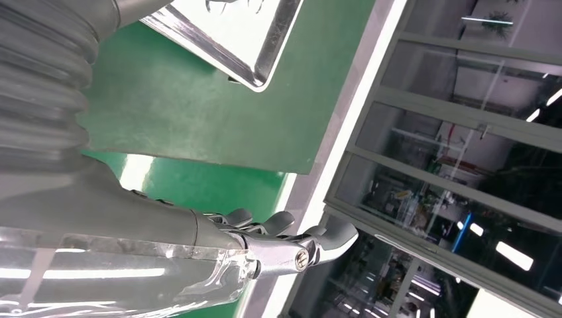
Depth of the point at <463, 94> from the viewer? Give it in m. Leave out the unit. 2.25
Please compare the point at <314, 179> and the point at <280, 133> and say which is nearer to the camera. point at <280, 133>
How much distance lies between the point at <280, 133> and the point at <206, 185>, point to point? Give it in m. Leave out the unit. 0.17
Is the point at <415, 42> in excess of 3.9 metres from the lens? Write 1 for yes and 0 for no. 0
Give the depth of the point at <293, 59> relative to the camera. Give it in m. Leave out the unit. 0.50
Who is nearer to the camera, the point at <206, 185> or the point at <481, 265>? point at <206, 185>
